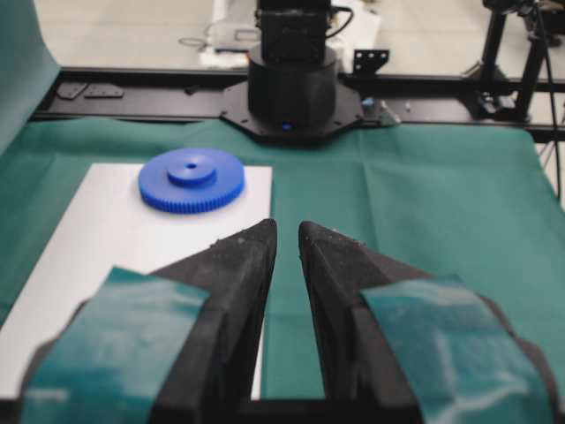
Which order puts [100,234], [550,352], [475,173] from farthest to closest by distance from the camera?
[475,173] > [100,234] > [550,352]

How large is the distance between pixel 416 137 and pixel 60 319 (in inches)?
19.30

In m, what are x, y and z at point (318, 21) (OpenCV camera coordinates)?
(0.057, -0.232, 0.697)

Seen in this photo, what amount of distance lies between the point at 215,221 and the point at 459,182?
291 millimetres

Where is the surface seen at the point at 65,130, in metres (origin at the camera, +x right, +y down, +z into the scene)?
(-0.268, -0.101, 0.728)

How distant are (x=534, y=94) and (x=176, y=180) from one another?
2.031ft

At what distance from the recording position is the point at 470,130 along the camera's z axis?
0.748m

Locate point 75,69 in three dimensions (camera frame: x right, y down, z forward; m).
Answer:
(-0.325, -0.229, 0.923)

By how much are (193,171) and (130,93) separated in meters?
0.334

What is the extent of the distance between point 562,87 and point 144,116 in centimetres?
66.8

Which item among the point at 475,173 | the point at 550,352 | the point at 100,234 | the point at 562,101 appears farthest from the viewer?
the point at 562,101

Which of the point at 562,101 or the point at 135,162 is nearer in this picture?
the point at 135,162

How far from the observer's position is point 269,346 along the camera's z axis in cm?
44.7

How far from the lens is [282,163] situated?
26.84 inches

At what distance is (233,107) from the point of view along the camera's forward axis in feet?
2.581

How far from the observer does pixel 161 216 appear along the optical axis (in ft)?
1.902

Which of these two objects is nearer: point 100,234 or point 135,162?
point 100,234

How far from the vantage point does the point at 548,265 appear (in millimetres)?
532

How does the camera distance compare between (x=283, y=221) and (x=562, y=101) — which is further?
(x=562, y=101)

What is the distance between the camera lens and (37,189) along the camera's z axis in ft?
2.045

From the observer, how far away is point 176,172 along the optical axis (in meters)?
0.606

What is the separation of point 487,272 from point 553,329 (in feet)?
0.259

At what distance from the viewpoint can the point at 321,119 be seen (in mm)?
752
